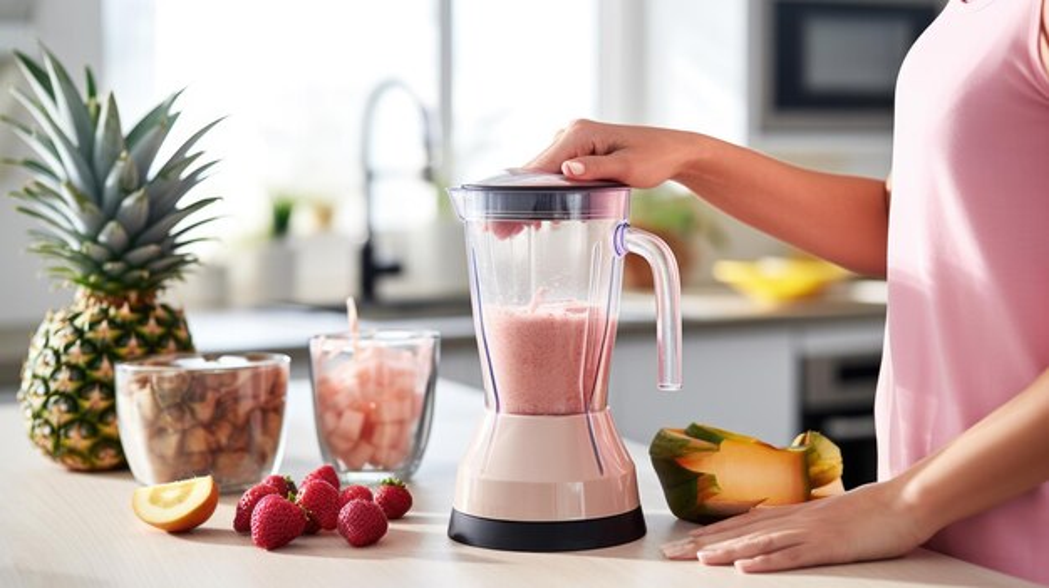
- est. length of the blender lid seen at [540, 198]: 0.16 m.
- estimated width of the blender: 0.18 m.
- the glass bowl seen at [203, 416] breadth: 0.17 m.
